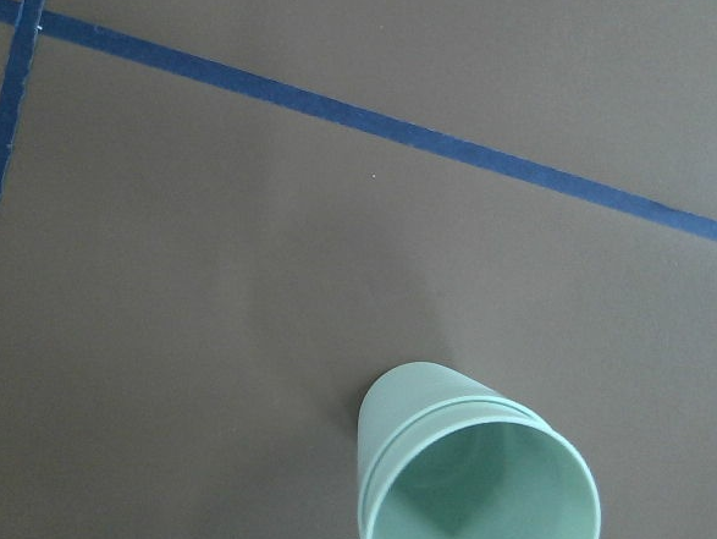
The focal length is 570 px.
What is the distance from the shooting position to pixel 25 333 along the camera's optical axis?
0.806ft

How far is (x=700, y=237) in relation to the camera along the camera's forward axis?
11.11 inches

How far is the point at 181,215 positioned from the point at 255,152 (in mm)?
43

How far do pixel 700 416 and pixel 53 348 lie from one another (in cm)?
31.6

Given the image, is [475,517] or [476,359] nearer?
[475,517]

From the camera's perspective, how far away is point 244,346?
0.846 ft

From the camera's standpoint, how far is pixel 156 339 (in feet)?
0.829

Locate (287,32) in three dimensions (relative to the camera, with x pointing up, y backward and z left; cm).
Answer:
(10.3, -24.8, 3.1)

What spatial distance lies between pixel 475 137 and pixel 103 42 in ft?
0.544

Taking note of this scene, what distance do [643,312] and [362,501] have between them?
17.3cm

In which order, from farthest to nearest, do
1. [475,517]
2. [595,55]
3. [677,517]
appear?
[677,517], [595,55], [475,517]

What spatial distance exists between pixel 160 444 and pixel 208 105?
152 millimetres

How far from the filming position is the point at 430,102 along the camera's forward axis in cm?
25.8

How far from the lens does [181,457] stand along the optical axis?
259 mm

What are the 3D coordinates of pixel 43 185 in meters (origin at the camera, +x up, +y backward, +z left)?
(0.036, -0.241, 0.133)

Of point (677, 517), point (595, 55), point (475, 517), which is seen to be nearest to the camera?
point (475, 517)

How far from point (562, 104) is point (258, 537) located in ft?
0.816

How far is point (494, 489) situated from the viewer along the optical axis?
24.4cm

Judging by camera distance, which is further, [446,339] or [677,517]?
[677,517]

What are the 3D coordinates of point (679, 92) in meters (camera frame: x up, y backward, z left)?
(0.086, -0.273, -0.156)

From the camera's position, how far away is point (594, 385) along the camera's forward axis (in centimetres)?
28.2

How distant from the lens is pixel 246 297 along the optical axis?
10.07 inches

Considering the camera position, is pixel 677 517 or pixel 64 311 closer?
pixel 64 311
